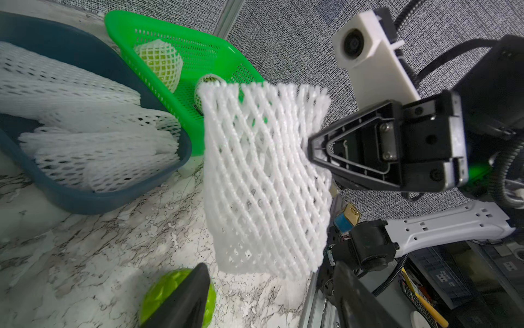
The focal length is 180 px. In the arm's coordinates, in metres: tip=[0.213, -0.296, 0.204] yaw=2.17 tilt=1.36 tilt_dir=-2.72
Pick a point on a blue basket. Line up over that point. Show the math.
Blue basket: pixel (55, 40)
Spot straight below the gripper: (154, 326)
Gap right in the picture ≈ -0.254 m
Gap up in the picture ≈ 0.254 m
Picture right, in the arm's axes = (cos(yaw), sin(yaw)) = (cos(2.17), sin(2.17)) = (-0.564, 0.826)
Picture up, in the arm's axes = (-sin(yaw), cos(yaw)) = (-0.826, -0.564)
Move = gap right × picture right + gap up × picture up = -0.254 × (-0.564, 0.826) + 0.254 × (-0.826, -0.564) = (-0.067, -0.353) m
New position = tip + move = (0.213, -0.296) + (-0.067, -0.353) = (0.146, -0.649) m
Distance to move = √((-0.067)² + (-0.353)²) = 0.359 m
Already lined up (within 0.02 m)? 0.359 ≥ 0.02, so no
